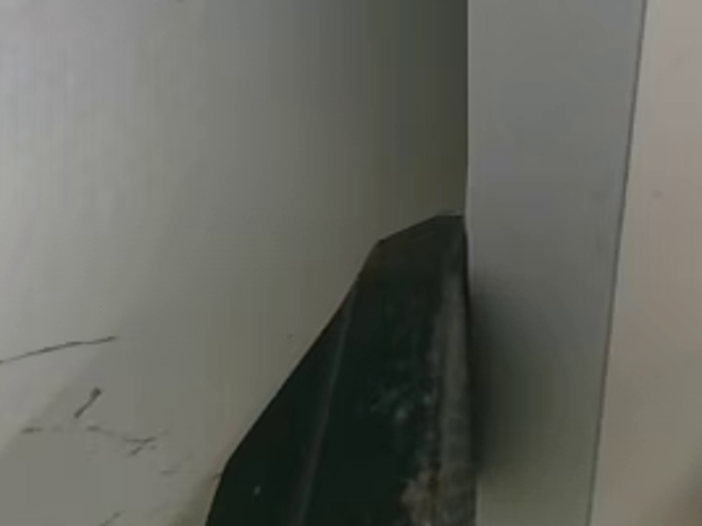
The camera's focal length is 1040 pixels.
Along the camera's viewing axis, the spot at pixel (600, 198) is 70 mm out.
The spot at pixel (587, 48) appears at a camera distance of 65 mm.
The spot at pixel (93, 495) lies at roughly 107 mm from the camera.
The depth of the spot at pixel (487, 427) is 87 mm.
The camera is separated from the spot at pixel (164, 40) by 93 mm.
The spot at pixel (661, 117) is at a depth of 65 mm.
